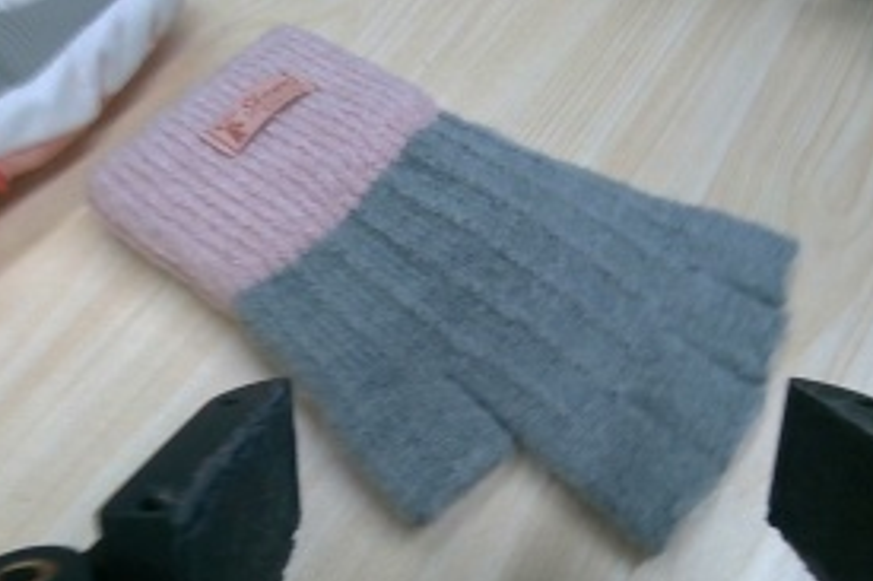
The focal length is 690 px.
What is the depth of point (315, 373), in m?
0.15
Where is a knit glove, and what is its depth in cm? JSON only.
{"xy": [496, 306], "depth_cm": 16.5}
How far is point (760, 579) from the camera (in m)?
0.14
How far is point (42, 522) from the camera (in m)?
0.14
